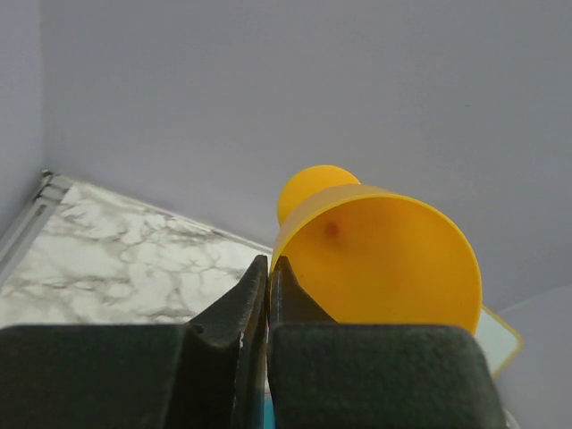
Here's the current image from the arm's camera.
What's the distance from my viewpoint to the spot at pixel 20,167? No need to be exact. 563 millimeters
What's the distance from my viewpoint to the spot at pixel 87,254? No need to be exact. 609 millimeters
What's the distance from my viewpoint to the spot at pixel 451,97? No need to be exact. 498 millimeters
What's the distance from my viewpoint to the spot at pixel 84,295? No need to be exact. 570 millimeters
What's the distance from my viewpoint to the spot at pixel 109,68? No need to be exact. 506 millimeters
